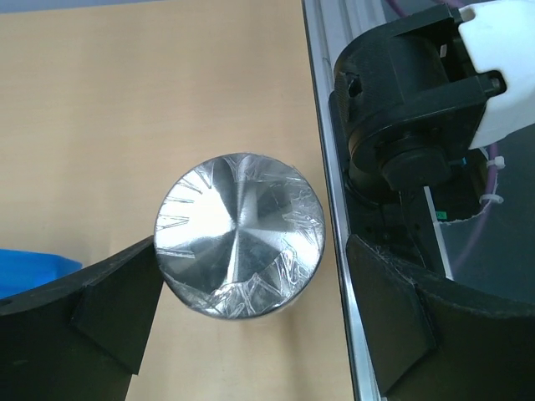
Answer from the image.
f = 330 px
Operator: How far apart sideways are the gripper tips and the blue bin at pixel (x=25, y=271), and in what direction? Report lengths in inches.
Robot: left 6.1 in
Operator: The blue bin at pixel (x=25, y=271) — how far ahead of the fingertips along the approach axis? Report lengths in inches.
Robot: 0.8 in
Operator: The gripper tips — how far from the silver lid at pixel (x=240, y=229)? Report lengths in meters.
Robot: 0.034 m
